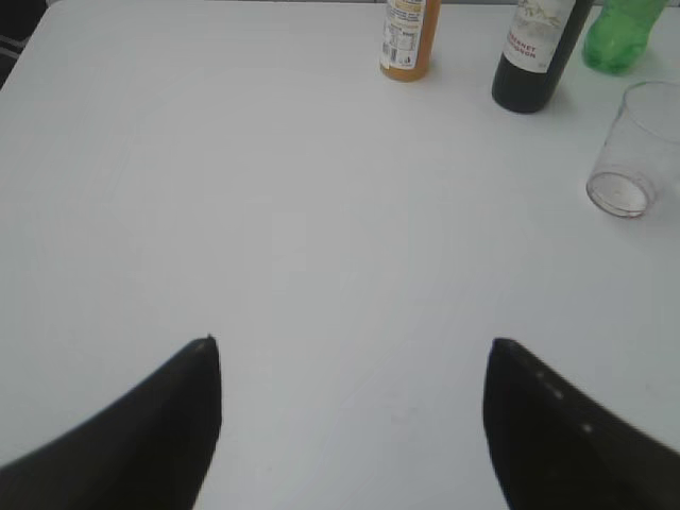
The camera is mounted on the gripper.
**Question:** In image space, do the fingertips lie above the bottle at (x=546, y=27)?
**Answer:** No.

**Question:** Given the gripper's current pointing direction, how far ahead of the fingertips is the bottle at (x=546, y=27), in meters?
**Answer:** 0.380 m along the approach axis.

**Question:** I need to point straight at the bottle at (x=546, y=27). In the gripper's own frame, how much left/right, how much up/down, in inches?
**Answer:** Move the gripper 6.6 in to the right and 3.4 in up.

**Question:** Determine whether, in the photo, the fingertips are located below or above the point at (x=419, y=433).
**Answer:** The fingertips appear above the point at (x=419, y=433) in the photo.

